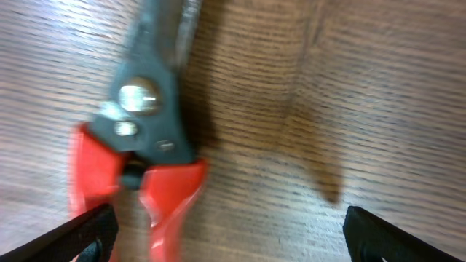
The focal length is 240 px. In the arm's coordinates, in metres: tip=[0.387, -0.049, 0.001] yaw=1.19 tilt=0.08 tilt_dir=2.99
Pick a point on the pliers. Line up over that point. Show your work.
Pliers: at (133, 153)
Spot straight below the gripper: (231, 198)
Error right in the picture ≈ -0.035 m
Error up in the picture ≈ 0.028 m
Picture right, in the arm's axes = (cos(yaw), sin(yaw)) = (cos(1.19), sin(1.19)) = (0.372, 0.928)
Picture up, in the arm's axes = (-sin(yaw), cos(yaw)) = (-0.928, 0.372)
Move = error right · picture right + error up · picture up = -0.035 · (0.372, 0.928) + 0.028 · (-0.928, 0.372) = (-0.039, -0.022) m
Target = tip + move = (0.387, -0.049) + (-0.039, -0.022) = (0.348, -0.071) m
Distance to move = √((-0.039)² + (-0.022)²) = 0.045 m
Lined up to begin with (within 0.02 m)? 0.045 ≥ 0.02, so no
